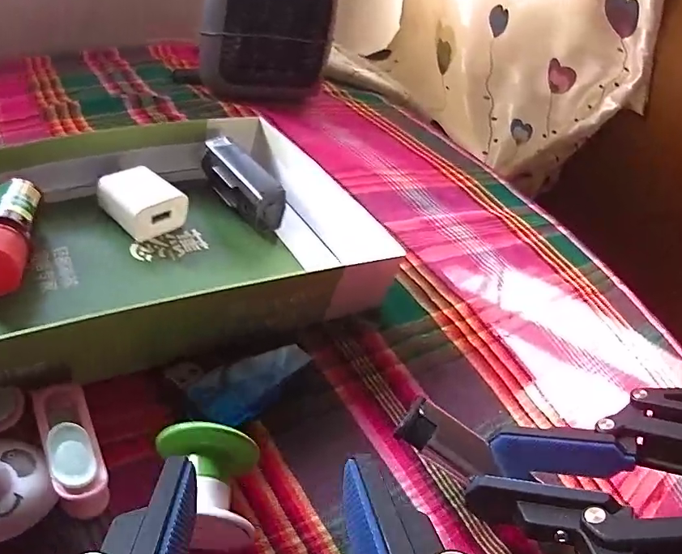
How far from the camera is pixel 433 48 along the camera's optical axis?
0.64 m

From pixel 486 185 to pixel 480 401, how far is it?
0.25 m

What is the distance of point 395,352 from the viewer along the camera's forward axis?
9.16 inches

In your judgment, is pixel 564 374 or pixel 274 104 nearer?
pixel 564 374

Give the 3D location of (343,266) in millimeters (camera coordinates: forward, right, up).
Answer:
(211, 1, 4)

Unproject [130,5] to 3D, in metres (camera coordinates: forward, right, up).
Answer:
(0.467, -0.220, 0.315)

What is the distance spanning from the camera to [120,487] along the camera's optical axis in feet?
0.47

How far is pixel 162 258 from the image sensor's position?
0.763 feet

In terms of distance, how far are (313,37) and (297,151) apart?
191mm

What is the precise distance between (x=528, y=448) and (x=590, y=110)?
59.2 cm

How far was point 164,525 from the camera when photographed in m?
0.08

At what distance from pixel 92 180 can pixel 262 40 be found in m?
0.21

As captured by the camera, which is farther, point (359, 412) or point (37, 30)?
point (37, 30)

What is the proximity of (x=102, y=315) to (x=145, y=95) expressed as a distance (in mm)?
292

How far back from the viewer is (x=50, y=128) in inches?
12.35

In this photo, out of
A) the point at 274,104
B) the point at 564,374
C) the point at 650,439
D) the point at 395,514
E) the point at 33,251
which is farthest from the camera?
the point at 274,104

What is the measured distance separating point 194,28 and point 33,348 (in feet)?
1.68

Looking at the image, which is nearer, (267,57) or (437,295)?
(437,295)

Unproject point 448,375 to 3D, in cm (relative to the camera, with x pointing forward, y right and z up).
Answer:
(23.1, 5.2, -4.5)

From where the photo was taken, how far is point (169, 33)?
51.7 cm

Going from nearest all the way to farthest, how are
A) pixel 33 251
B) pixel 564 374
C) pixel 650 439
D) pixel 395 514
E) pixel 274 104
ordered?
1. pixel 395 514
2. pixel 650 439
3. pixel 33 251
4. pixel 564 374
5. pixel 274 104

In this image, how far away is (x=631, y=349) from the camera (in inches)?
11.97

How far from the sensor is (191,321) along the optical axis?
178mm
